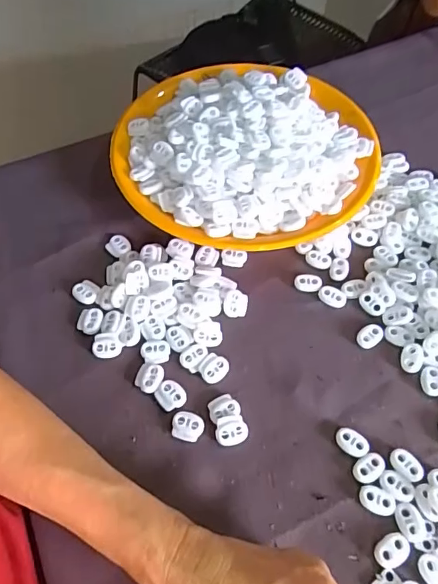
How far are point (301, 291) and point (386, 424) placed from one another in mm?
120

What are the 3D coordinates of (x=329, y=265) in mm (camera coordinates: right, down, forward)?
(94, -23, 417)

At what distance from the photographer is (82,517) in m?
0.26

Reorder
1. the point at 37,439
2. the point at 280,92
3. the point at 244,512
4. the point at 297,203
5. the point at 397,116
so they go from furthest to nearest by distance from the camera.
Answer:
the point at 397,116 > the point at 280,92 > the point at 297,203 > the point at 244,512 > the point at 37,439

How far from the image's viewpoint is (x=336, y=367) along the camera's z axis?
1.216 feet

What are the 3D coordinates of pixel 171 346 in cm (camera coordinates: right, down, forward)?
(-3.7, 4.2, 37.5)

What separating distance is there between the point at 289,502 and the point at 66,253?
0.27 m

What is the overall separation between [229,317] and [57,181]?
229 millimetres

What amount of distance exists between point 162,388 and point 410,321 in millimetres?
199

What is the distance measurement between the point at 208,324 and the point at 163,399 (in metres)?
0.07

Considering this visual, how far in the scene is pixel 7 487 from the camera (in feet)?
0.88

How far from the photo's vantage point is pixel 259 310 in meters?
0.40

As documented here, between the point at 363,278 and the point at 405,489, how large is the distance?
0.536ft

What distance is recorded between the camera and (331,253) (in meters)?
0.42

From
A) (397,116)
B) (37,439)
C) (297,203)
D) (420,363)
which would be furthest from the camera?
(397,116)

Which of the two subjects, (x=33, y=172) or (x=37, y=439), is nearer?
(x=37, y=439)

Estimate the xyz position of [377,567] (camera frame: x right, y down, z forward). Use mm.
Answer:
(96, 166, 303)

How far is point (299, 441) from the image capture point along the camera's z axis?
1.125ft

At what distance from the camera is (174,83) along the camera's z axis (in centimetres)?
49.8

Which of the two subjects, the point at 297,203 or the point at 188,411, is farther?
the point at 297,203

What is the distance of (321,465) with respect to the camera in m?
0.34

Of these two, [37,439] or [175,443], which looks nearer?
[37,439]

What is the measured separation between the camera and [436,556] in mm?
304
